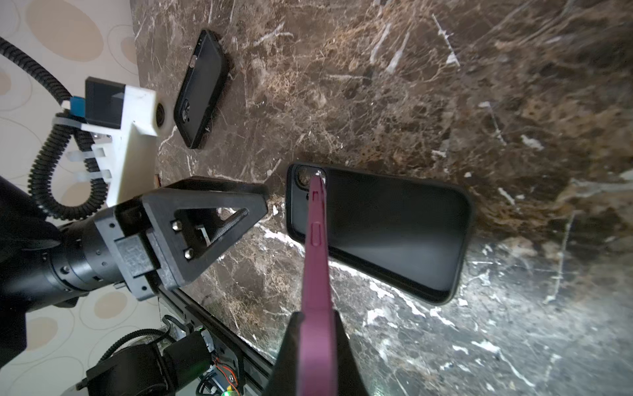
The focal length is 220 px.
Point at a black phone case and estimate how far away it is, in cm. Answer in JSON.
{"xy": [387, 229], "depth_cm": 16.4}
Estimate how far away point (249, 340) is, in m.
0.318
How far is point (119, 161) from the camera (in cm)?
16.2
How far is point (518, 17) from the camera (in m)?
0.110
